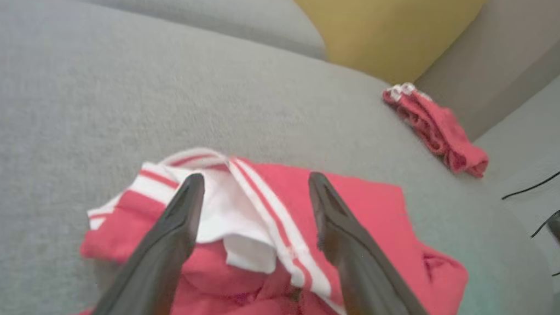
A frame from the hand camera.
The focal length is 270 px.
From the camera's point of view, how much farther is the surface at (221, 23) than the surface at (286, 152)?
265 millimetres
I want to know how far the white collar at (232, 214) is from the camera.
129 millimetres
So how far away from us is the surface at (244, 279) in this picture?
127 millimetres
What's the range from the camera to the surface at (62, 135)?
146 millimetres
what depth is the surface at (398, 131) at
402 millimetres
